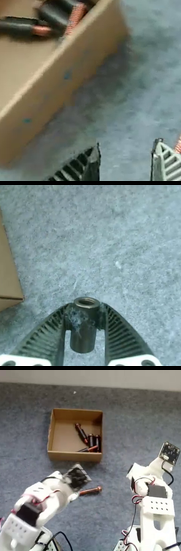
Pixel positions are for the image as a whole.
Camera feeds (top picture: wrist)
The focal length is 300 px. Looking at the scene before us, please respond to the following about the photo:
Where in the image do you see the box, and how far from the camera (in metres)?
(48, 89), 0.221 metres

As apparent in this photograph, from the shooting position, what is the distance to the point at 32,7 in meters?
0.301

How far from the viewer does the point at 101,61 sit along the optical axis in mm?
247

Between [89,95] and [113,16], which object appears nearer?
[113,16]

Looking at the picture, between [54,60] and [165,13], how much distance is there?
0.103 m

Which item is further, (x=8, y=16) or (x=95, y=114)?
(x=8, y=16)

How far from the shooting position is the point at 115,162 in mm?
217

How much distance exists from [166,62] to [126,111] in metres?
0.049

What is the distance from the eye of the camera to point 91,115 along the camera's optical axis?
0.780 feet

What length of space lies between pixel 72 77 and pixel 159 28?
0.267ft

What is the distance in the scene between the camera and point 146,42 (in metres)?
0.242

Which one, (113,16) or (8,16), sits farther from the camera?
(8,16)

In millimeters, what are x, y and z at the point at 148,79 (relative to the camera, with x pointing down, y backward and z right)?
(-9, -230, 45)

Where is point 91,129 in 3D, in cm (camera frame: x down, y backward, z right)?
(3.1, -23.3, 0.1)

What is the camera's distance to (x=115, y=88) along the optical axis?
238 mm

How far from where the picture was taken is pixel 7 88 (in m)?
0.277

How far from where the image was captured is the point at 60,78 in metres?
0.223

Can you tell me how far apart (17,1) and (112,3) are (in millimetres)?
135
